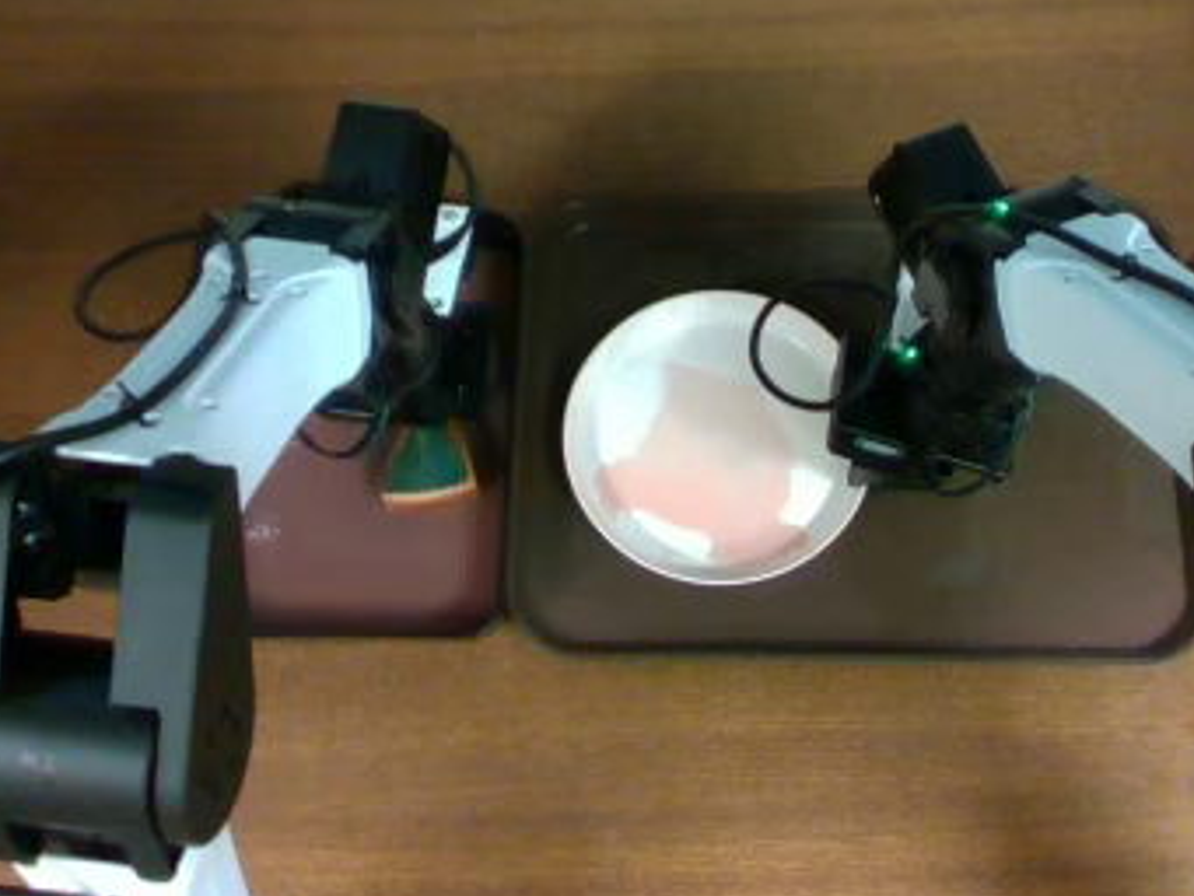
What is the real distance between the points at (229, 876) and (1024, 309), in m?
0.388
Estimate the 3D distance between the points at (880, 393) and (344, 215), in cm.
30.8
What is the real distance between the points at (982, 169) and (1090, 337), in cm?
17.2
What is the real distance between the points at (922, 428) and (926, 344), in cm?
4.9
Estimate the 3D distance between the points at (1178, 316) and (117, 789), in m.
0.399
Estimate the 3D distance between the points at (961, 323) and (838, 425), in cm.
13.6
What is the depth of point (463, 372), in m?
0.853
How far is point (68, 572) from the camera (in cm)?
52.9
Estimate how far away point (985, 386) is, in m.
0.785
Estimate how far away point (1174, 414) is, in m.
0.575
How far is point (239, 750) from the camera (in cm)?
53.1
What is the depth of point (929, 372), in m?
0.809
